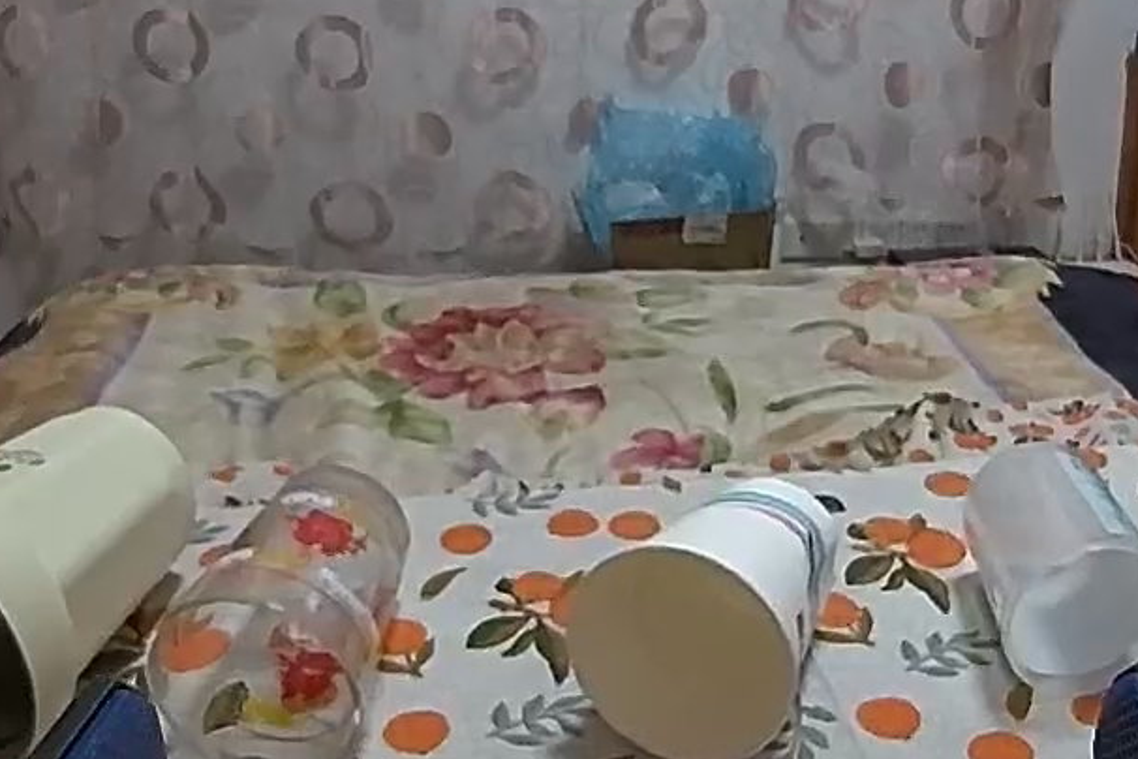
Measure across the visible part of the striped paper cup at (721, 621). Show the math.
Physical size ≈ 6.8 cm
Edges: (579, 578), (809, 648)
Size in pixels = √((809 - 579)² + (648 - 578)²) = 240 px
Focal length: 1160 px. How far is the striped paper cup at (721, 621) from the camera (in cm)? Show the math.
Depth = focal length · physical size / size in pixels = 1160 · 6.8 / 240 = 32.9 cm
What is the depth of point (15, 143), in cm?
207.9
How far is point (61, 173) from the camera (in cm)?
211.2
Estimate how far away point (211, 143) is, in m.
2.13
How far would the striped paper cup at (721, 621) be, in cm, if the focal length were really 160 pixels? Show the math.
Depth = focal length · physical size / size in pixels = 160 · 6.8 / 240 = 4.5 cm
